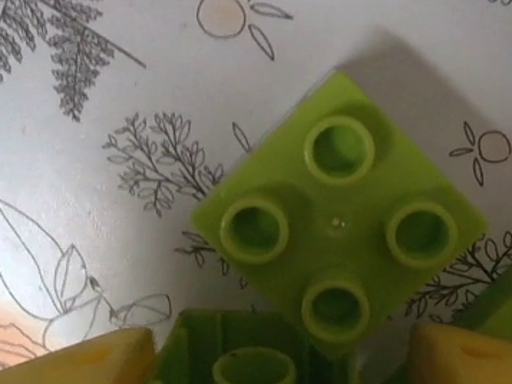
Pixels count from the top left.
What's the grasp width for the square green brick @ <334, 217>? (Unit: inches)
1.2 in

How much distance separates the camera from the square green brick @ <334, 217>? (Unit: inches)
3.1 in

